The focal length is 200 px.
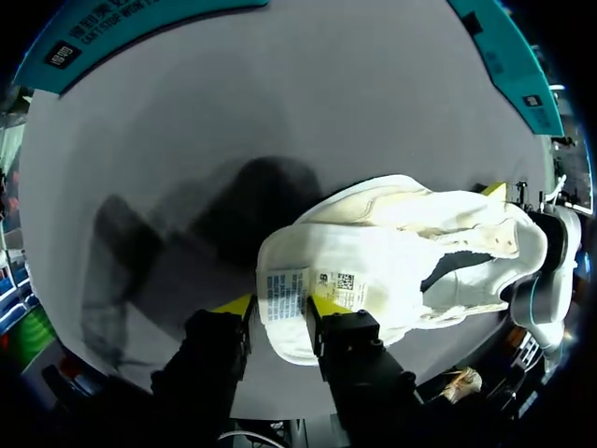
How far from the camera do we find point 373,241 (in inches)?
5.62

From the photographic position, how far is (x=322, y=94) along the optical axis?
137 millimetres

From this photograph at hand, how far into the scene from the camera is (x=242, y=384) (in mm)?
190

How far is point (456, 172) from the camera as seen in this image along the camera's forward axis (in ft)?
0.541

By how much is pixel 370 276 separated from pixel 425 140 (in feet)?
0.466

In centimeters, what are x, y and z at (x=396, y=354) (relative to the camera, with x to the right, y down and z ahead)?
(14.0, 18.2, 20.8)

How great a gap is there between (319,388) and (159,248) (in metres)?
0.268

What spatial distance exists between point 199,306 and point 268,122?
175mm

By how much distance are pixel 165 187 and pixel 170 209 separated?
2.0cm

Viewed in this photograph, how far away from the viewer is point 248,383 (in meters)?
0.190

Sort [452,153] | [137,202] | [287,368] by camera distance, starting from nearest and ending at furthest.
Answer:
[137,202] < [452,153] < [287,368]

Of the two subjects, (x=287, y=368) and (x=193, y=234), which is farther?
(x=287, y=368)

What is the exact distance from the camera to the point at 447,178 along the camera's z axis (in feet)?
0.540

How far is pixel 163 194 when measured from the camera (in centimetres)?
13.7

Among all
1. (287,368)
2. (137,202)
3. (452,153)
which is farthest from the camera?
(287,368)

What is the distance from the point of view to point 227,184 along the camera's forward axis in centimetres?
14.3

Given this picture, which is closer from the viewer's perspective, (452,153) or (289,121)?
(289,121)

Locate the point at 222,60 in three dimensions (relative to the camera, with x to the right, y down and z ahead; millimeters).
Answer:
(-65, -144, 119)

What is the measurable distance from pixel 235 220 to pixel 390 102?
0.173 meters

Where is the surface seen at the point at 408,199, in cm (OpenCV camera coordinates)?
(9.5, -2.1, 15.1)

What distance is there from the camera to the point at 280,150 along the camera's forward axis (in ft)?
0.469

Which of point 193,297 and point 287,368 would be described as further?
point 287,368

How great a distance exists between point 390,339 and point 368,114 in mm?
219
